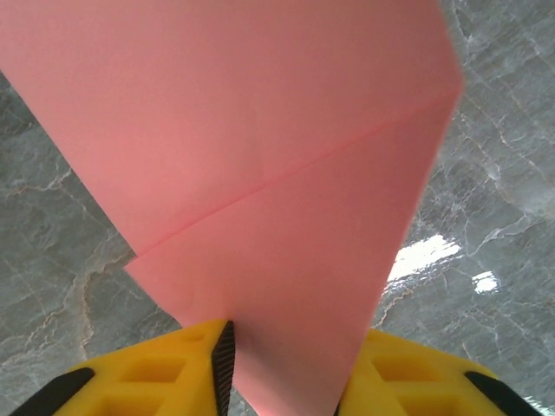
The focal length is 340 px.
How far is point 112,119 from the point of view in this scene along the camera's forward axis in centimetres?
10.5

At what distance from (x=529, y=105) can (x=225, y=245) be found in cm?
11.4

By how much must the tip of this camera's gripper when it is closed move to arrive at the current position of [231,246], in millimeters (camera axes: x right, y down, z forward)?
(-13, -24, 1)

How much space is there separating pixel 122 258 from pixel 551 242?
153 millimetres

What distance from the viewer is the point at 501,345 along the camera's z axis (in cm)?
12.8

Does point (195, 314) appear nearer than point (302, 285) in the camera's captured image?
No

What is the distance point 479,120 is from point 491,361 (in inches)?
3.56

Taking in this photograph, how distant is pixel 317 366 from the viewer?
0.074 metres

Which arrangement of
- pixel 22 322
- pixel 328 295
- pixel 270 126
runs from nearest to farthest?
pixel 328 295
pixel 270 126
pixel 22 322

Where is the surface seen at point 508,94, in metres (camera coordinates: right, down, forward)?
(0.081, -0.039, 0.116)

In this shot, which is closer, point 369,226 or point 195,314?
point 369,226

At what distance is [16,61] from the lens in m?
0.104

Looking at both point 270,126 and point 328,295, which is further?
point 270,126

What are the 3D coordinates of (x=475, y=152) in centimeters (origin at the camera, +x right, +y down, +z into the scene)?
(7.0, -2.0, 11.8)

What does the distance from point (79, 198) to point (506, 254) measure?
15.1 cm

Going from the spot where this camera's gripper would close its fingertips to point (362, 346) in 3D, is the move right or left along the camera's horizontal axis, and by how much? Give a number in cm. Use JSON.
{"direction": "right", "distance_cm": 1.8}

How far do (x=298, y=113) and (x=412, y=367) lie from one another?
68 mm

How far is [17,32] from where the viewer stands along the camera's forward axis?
10.2 centimetres

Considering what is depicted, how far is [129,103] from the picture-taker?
10.3 cm

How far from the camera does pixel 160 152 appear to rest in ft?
0.343

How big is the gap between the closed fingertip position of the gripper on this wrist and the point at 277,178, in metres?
0.043

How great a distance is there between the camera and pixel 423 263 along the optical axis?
122 millimetres

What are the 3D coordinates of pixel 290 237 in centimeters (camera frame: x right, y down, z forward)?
(0.4, 0.7, 8.3)

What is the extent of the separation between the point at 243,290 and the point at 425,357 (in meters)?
0.045

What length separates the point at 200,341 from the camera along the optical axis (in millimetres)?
76

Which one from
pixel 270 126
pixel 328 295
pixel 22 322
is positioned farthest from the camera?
pixel 22 322

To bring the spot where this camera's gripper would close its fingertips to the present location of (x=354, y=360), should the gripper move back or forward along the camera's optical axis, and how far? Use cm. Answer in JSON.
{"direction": "back", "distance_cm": 2.6}
